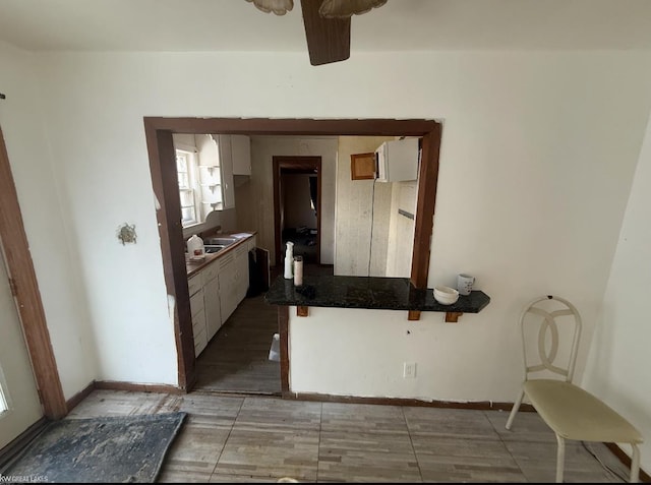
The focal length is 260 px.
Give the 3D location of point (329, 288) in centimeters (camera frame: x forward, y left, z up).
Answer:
(175, -2, -31)

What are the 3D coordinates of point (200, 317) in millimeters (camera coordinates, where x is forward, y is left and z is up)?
(2375, 1149, -694)

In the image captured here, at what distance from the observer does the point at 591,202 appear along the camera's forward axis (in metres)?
1.54

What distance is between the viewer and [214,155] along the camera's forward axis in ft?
10.7

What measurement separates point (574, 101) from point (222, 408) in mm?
2932

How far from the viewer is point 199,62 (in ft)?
4.92

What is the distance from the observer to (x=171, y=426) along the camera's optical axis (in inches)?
65.7

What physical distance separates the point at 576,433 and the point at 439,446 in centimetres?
70

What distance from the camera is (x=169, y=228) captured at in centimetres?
171

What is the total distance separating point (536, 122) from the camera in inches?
57.7

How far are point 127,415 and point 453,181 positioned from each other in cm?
264

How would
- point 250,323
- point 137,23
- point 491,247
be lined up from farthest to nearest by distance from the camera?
point 250,323
point 491,247
point 137,23

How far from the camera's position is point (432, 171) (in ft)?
5.04

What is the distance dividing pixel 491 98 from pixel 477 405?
203cm

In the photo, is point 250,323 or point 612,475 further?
point 250,323

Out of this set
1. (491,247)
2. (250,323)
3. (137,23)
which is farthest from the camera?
(250,323)

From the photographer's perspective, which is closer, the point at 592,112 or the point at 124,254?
the point at 592,112

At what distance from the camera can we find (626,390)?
149 centimetres

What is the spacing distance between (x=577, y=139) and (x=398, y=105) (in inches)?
40.8

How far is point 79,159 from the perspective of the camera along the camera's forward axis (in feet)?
5.33

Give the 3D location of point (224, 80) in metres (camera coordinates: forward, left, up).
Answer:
(1.51, 0.59, 0.95)

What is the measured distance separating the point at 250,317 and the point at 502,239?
8.77ft
